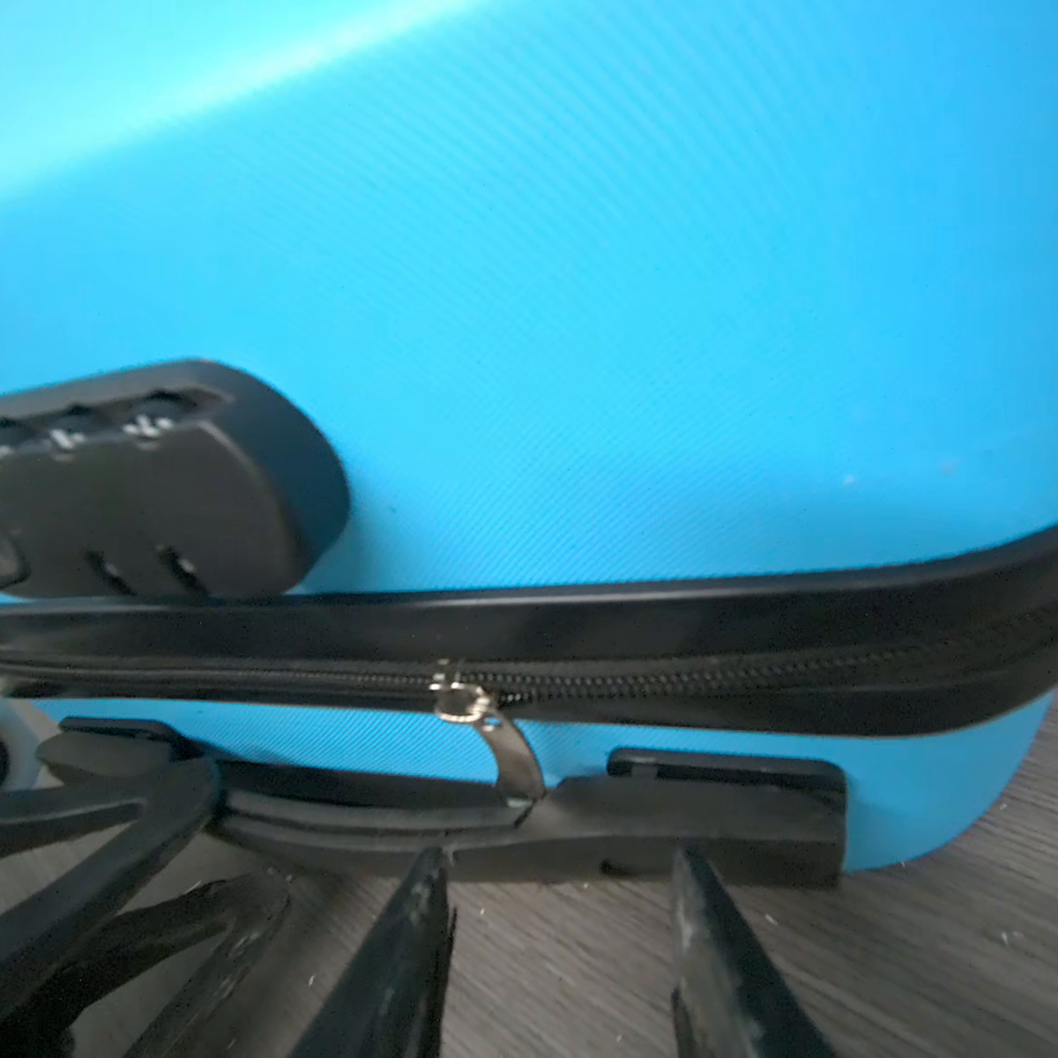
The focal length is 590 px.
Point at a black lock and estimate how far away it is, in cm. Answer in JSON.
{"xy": [154, 482], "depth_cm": 8.2}
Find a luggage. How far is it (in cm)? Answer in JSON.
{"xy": [590, 383], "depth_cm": 7.3}
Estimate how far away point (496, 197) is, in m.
0.063
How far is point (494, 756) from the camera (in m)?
0.122
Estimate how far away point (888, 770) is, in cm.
11.3
